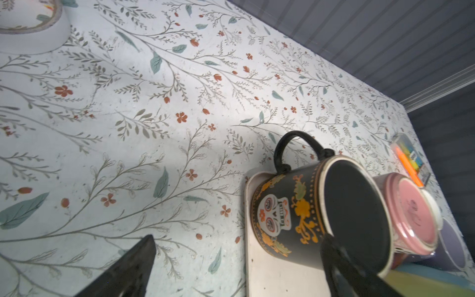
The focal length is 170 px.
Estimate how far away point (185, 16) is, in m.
0.314
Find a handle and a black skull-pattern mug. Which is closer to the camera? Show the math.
Handle: pixel (324, 153), depth ≈ 18.3 cm
Black skull-pattern mug: pixel (317, 199), depth ≈ 13.7 cm
Compare the depths: 13.7 < 18.3
Answer: black skull-pattern mug
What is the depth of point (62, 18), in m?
0.194
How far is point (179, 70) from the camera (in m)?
0.265
